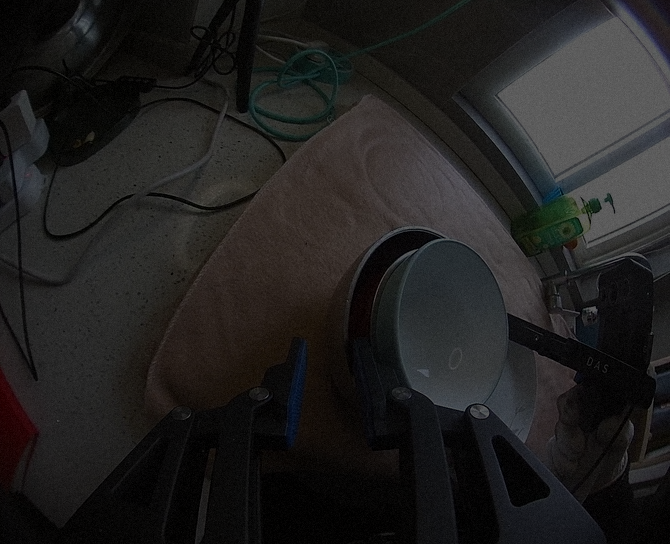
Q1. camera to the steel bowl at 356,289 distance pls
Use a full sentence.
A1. The range from the camera to the steel bowl at 356,289 is 13.5 centimeters.

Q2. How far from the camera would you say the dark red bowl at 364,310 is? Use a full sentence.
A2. The estimated depth of the dark red bowl at 364,310 from the camera is 13.2 centimeters.

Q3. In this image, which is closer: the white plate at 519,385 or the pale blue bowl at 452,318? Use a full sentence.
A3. From the camera's viewpoint, the closer of the white plate at 519,385 and the pale blue bowl at 452,318 is the pale blue bowl.

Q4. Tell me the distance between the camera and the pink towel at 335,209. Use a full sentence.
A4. The camera sees the pink towel at 335,209 at a depth of 22.9 centimeters.

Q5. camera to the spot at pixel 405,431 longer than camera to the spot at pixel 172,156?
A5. no

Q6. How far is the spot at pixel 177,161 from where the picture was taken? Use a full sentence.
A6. Seen from the camera, the spot at pixel 177,161 lies at a depth of 20.3 centimeters.

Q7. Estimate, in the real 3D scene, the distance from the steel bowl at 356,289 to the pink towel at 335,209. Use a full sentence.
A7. A string stretched from the steel bowl at 356,289 to the pink towel at 335,209 would measure 11.7 centimeters.

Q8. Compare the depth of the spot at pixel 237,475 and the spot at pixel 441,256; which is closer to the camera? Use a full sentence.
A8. Between the spot at pixel 237,475 and the spot at pixel 441,256, the one more in the foreground is the spot at pixel 237,475.

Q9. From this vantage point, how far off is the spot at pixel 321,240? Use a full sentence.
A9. Relative to the camera, the spot at pixel 321,240 sits at a depth of 21.4 centimeters.

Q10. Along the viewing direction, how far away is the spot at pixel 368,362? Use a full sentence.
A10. The camera is separated from the spot at pixel 368,362 by 9.8 centimeters.

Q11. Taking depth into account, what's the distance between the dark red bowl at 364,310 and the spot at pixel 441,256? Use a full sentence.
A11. The real-world distance between the dark red bowl at 364,310 and the spot at pixel 441,256 is approximately 6.1 centimeters.

